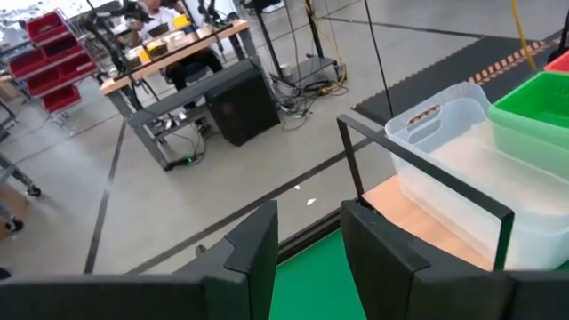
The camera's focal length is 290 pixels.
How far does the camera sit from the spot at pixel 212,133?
3.04 m.
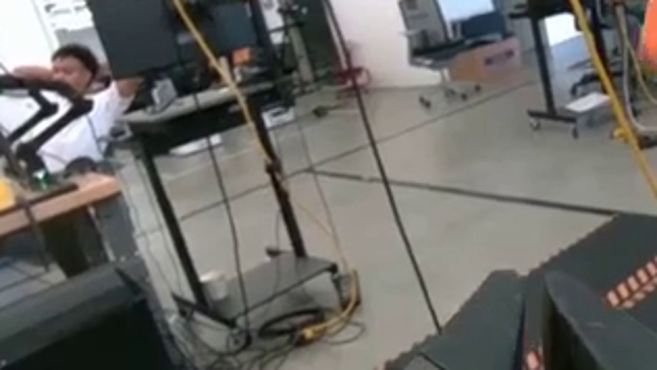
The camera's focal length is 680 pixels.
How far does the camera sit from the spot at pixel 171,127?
2.78 m.
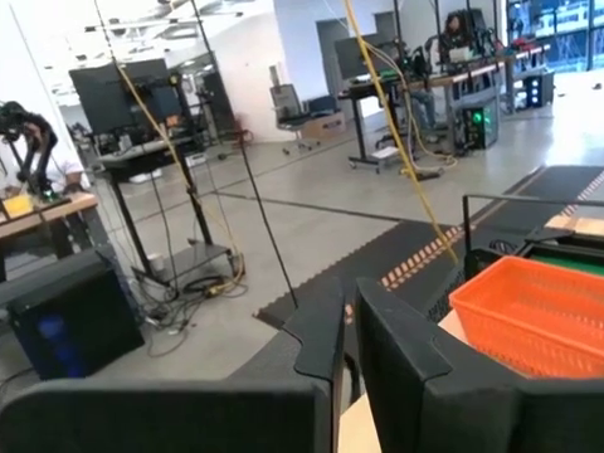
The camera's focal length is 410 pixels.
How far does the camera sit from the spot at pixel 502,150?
4.35 m.
